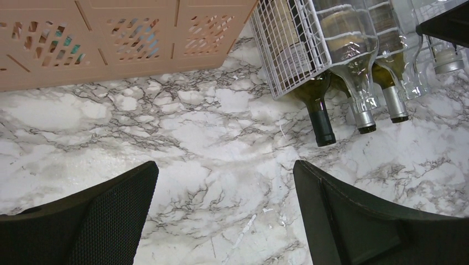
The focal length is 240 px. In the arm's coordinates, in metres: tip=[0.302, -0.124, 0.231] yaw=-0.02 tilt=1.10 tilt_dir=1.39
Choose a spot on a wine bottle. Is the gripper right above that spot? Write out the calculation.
Wine bottle: pixel (396, 115)
Where the gripper would land: (184, 177)
Gap right in the image ≈ 0.375 m
Gap up in the image ≈ 0.113 m
Image right, in the arm's axes = (cos(yaw), sin(yaw)) = (cos(-0.02), sin(-0.02)) = (1.000, -0.020)
Image up, in the arm's axes = (-sin(yaw), cos(yaw)) = (0.020, 1.000)
Move = gap right * image right + gap up * image up = 0.375 * (1.000, -0.020) + 0.113 * (0.020, 1.000) = (0.377, 0.106) m
Goal = tip + move = (0.302, -0.124) + (0.377, 0.106) = (0.679, -0.018) m
Length of the move = sqrt(0.377^2 + 0.106^2) = 0.392 m
Lined up (within 0.02 m)? 0.392 >= 0.02, so no
